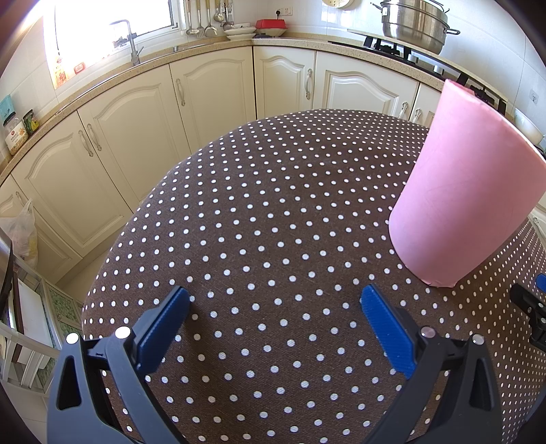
straight-line distance the container run cream cabinets near (211, 99) to the bench near (273, 211) - 952 millimetres
the spot at pixel (155, 211) depth from viewpoint - 145 millimetres
range the spot at pixel (303, 80) to the spot at pixel (201, 198) - 817 millimetres
the spot at pixel (428, 203) / the spot at pixel (322, 157) distance - 109 millimetres
camera distance difference the container run cream cabinets near (211, 99) vs the spot at pixel (322, 157) - 646 millimetres
